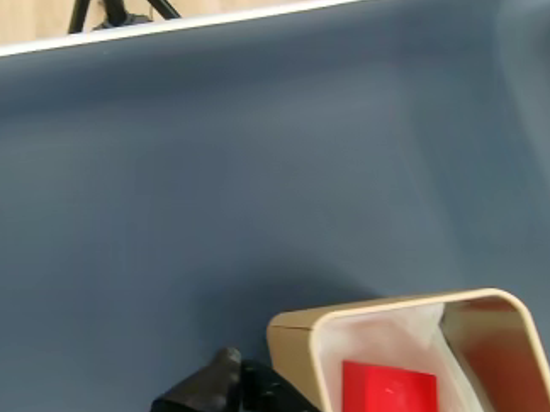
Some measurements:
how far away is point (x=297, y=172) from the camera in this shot Around 0.163m
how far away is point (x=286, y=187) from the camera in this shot Around 0.161m
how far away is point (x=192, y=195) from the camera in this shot Around 0.152m
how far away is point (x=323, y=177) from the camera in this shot Around 0.165m
